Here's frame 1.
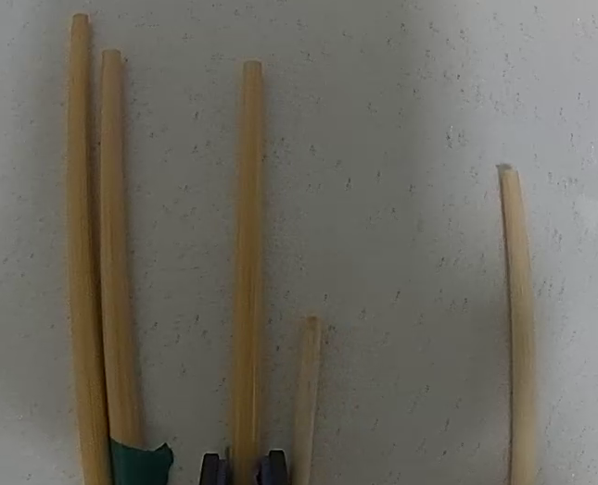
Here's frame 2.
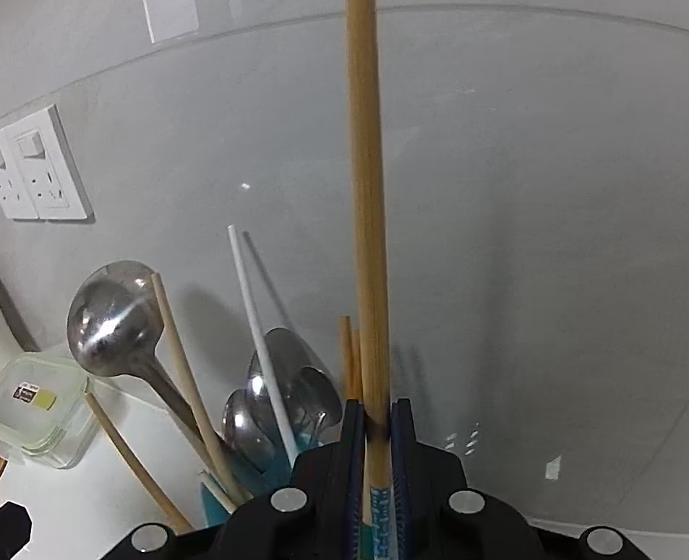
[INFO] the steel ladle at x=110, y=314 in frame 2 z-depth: 20.5 centimetres
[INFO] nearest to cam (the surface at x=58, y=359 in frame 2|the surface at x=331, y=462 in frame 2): The surface at x=331, y=462 in frame 2
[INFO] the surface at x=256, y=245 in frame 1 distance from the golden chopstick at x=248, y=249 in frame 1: 0.2 centimetres
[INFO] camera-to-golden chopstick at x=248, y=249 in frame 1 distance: 12.7 centimetres
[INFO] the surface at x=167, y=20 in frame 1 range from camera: 13.2 centimetres
